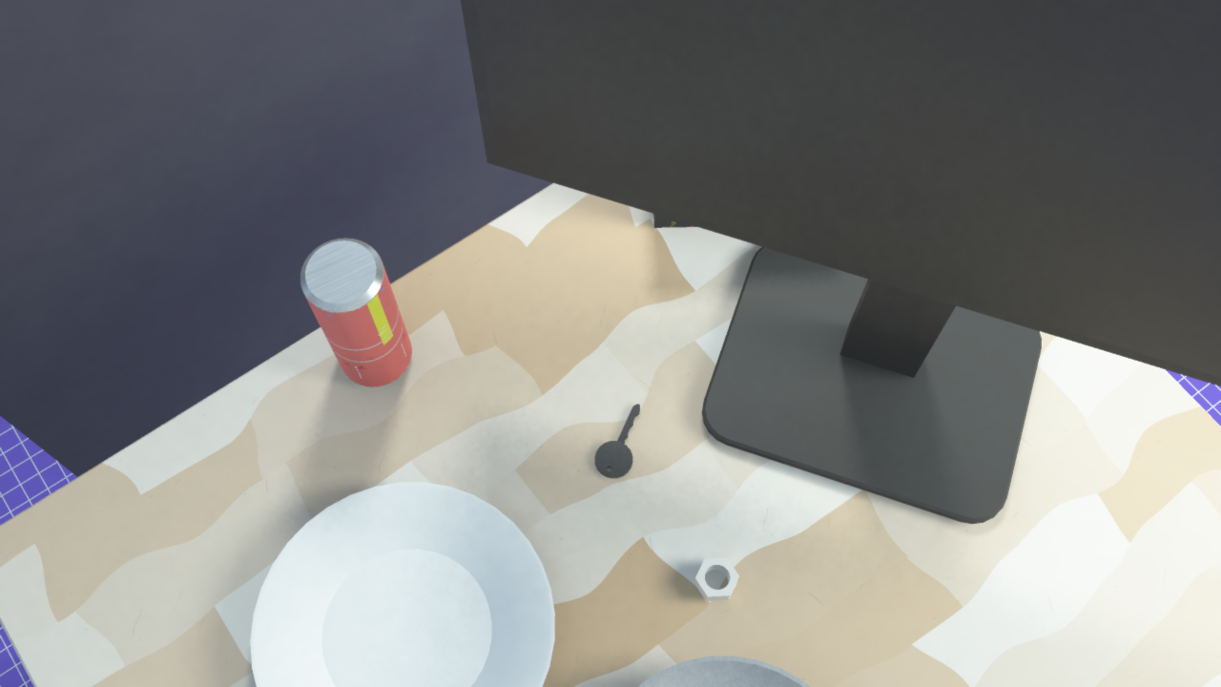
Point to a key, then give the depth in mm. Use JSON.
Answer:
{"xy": [617, 451], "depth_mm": 881}

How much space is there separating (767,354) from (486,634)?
0.280m

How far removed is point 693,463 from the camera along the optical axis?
2.890ft

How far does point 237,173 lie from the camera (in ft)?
4.006

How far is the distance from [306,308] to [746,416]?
77.7 cm

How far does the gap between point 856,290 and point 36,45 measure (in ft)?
2.129

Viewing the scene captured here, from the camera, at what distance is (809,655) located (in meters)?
0.827

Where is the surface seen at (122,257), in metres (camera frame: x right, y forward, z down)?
(-0.474, 1.212, -0.084)

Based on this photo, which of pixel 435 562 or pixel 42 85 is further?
pixel 42 85

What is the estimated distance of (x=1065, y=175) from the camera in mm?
620

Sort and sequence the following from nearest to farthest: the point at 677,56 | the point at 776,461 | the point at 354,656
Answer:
the point at 677,56 < the point at 354,656 < the point at 776,461

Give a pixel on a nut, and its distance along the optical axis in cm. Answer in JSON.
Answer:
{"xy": [719, 566], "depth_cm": 84.1}

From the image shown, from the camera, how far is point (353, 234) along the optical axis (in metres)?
1.438

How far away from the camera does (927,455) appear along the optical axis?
87.3cm

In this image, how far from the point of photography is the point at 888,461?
0.871 metres

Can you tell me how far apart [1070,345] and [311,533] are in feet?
1.838

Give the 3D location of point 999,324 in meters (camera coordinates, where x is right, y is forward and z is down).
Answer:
(0.285, 0.914, -0.014)

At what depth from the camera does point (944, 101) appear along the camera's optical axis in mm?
602

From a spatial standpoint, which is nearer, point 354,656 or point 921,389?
point 354,656
